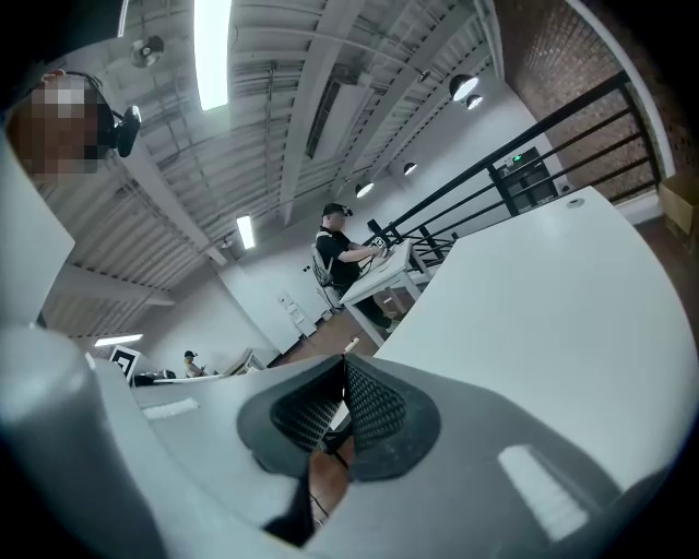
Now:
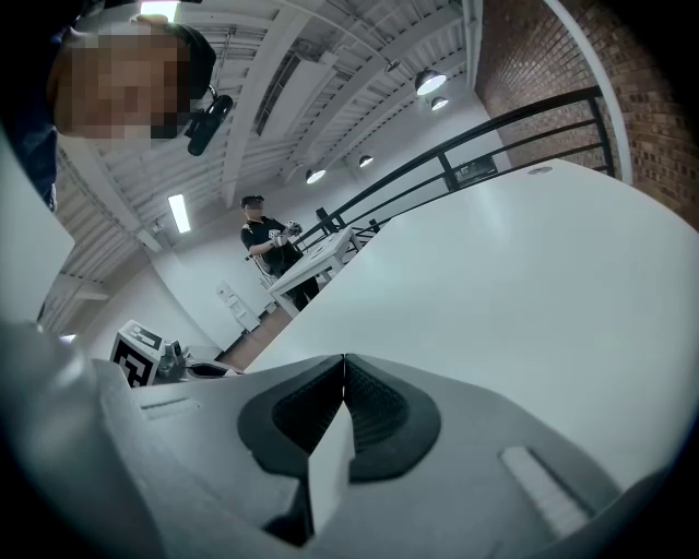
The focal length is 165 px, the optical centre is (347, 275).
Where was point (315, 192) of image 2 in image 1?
[363, 204]
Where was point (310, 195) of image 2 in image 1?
[359, 208]
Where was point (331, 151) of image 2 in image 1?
[375, 162]
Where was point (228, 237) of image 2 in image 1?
[288, 251]
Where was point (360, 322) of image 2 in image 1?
[459, 326]
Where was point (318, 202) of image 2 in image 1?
[367, 214]
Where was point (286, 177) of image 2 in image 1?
[336, 192]
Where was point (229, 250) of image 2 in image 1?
[289, 262]
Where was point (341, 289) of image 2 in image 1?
[433, 304]
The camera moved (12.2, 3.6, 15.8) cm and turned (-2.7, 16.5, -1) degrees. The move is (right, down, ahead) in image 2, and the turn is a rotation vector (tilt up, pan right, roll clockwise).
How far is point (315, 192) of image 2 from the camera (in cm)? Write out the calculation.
In image 1: (363, 204)
Lens distortion: small
With the camera's turn undone = (363, 204) rotated by (2.7, -16.5, 1) degrees = (316, 193)
Shift in x = 316 - 315 = 1 px, too small to triangulate
Estimated depth: about 470.7 cm
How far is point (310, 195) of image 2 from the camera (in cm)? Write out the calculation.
In image 1: (359, 208)
Lens distortion: small
With the camera's turn undone = (359, 208) rotated by (2.7, -16.5, 1) degrees = (312, 197)
Shift in x = 312 - 310 = 2 px, too small to triangulate
Estimated depth: about 461.5 cm
